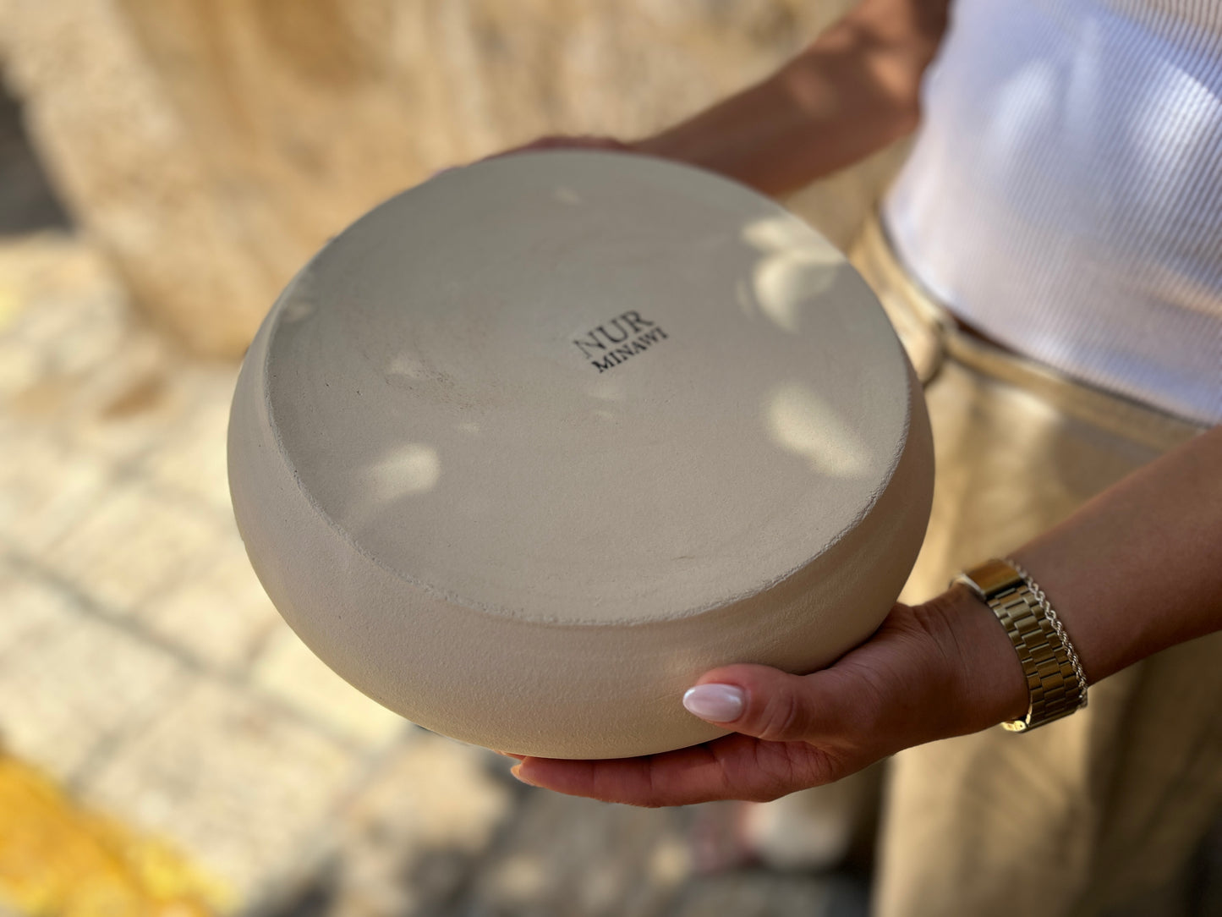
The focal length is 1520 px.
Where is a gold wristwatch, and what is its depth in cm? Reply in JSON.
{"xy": [1032, 641], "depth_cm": 50.9}
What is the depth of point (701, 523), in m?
0.46
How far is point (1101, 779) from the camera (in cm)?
70.5
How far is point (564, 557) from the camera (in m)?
0.45
